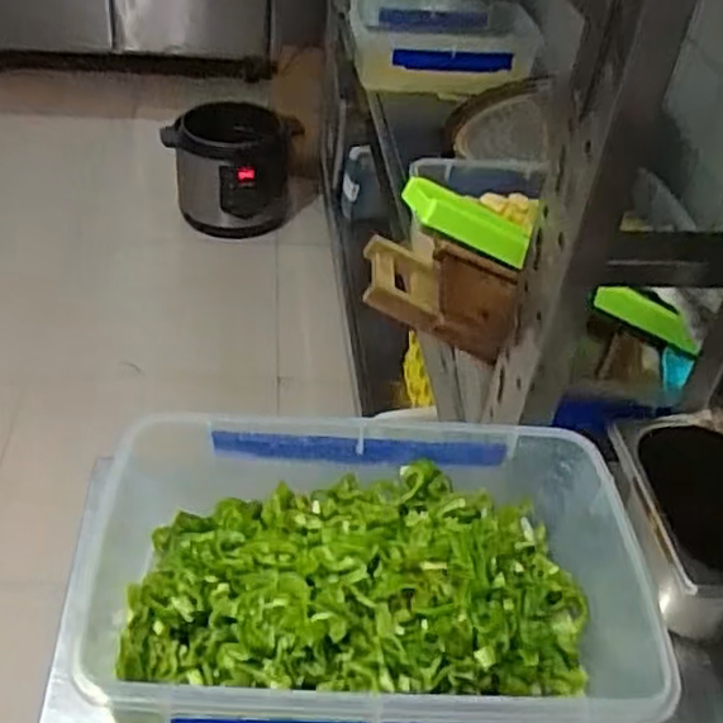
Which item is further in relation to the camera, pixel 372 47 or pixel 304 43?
pixel 304 43

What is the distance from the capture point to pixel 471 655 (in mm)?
556

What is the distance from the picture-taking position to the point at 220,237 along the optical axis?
2.10m

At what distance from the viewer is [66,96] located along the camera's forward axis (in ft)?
7.87

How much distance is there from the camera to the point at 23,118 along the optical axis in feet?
7.85

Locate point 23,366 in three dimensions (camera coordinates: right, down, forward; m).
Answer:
(-0.819, 0.012, 1.964)

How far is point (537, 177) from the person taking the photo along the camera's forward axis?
1.13 meters

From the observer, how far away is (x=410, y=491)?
2.130 ft

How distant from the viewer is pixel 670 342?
2.880ft

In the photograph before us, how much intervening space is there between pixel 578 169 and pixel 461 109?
0.88 meters

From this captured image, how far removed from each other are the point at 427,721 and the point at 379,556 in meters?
0.15

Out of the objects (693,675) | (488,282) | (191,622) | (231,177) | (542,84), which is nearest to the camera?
(191,622)

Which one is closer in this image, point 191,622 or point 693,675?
point 191,622

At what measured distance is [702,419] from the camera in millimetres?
690

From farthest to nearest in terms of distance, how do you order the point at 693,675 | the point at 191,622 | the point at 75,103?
the point at 75,103, the point at 693,675, the point at 191,622

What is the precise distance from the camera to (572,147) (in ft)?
2.00

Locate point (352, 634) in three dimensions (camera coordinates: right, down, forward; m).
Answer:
(-0.006, 0.183, 0.553)

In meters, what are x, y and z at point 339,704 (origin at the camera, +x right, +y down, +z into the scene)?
(-0.012, 0.191, 0.459)

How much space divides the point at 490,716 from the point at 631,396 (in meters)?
0.42

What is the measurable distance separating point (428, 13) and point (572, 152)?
1.11 m

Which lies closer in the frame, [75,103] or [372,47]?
[372,47]

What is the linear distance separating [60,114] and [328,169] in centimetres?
88.8

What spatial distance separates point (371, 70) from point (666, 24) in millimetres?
945
